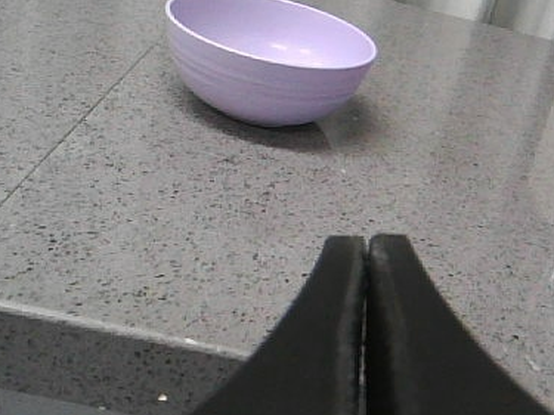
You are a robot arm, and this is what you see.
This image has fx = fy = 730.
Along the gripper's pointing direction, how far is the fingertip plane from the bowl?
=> 0.297m in the pointing direction.
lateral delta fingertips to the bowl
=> Close to 0.041m left.
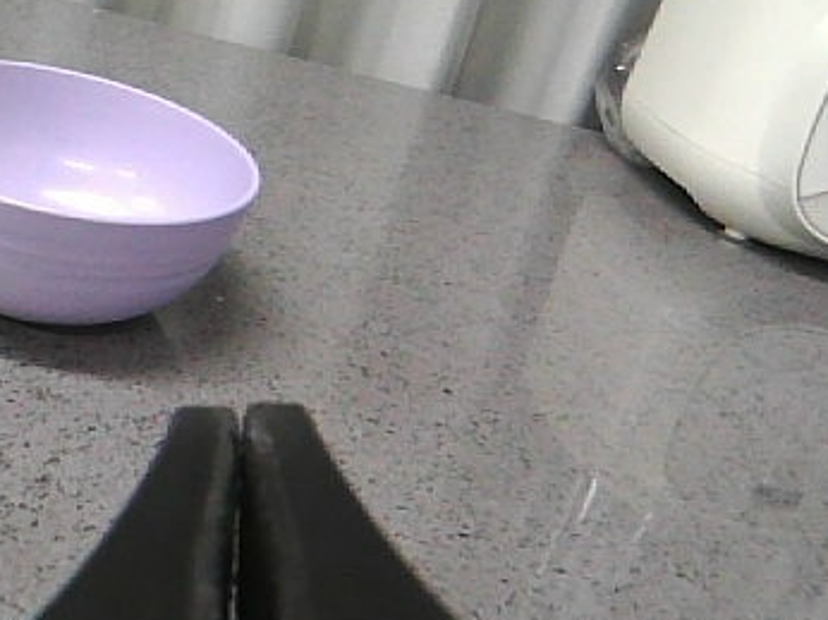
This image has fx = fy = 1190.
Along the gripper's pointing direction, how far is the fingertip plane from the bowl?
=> 0.330m in the pointing direction.
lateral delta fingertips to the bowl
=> Close to 0.045m left.
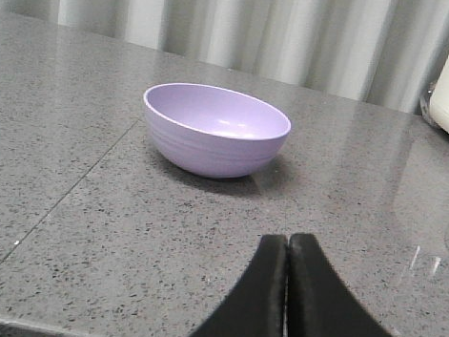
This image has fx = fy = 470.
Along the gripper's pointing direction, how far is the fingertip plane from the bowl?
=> 0.371m in the pointing direction.
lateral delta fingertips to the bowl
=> Close to 0.096m left.
